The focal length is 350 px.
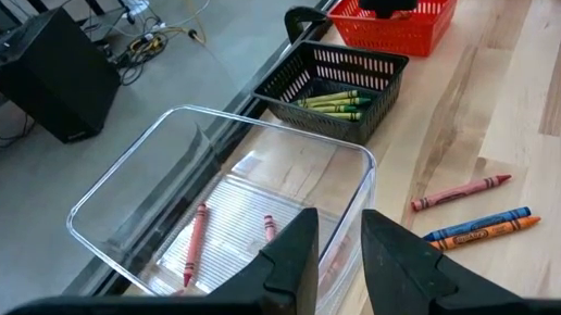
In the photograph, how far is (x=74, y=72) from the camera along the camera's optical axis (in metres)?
2.181

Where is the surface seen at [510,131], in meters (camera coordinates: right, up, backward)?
(0.230, 0.026, -0.333)

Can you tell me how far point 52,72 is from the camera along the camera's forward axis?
2021 mm

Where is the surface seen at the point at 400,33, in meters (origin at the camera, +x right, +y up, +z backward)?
(0.153, 0.159, -0.439)

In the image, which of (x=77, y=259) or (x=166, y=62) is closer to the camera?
(x=77, y=259)

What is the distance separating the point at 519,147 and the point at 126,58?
2.937 m

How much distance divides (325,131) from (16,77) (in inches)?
82.14

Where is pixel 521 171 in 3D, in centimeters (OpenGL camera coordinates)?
(22.1, -1.2, -30.4)

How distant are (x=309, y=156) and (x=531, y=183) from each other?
0.723 ft

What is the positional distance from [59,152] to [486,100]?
2.480 m

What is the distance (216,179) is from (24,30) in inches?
90.21

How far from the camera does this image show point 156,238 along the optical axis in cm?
39.3

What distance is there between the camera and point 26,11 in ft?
9.314

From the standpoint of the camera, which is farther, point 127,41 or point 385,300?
point 127,41

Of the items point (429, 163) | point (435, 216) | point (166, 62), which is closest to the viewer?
point (435, 216)

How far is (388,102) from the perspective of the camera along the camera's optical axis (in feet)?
1.278

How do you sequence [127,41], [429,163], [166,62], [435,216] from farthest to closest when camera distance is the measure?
[127,41] → [166,62] → [429,163] → [435,216]

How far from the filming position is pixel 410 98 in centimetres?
40.9

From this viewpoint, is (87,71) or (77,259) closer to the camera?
(77,259)

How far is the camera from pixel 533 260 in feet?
0.839

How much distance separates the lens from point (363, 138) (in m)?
0.375

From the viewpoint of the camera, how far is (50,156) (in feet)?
7.447

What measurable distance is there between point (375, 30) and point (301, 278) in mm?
454
